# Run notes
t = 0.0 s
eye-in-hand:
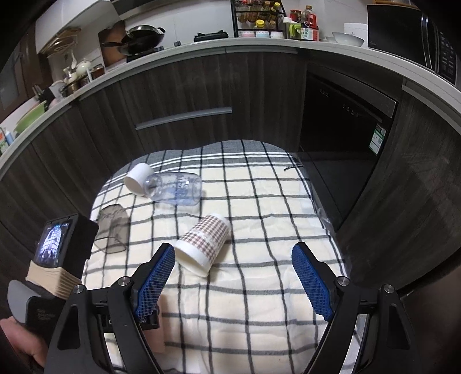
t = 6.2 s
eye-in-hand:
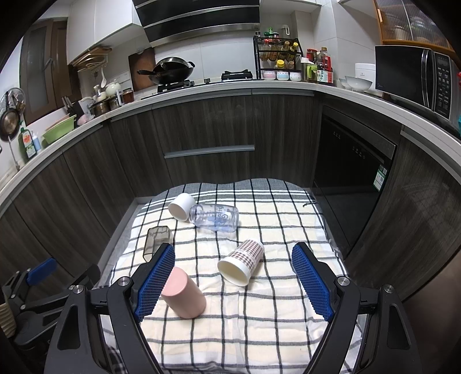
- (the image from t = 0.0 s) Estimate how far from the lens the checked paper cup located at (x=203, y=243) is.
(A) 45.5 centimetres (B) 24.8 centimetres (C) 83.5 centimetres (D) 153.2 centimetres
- B
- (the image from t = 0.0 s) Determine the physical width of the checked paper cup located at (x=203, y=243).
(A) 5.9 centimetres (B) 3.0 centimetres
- A
